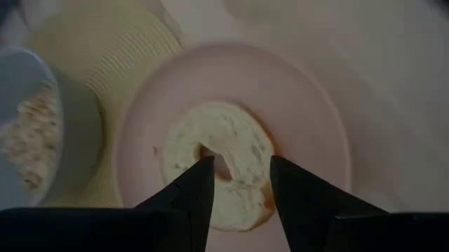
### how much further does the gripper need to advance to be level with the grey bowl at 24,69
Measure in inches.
5.9 in

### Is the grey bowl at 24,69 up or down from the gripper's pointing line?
Up

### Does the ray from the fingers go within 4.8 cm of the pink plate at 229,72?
Yes

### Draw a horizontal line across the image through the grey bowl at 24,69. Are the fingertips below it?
Yes

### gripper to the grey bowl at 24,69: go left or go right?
Left

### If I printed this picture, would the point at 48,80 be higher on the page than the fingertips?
Yes

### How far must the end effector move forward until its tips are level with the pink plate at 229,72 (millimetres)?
114 mm

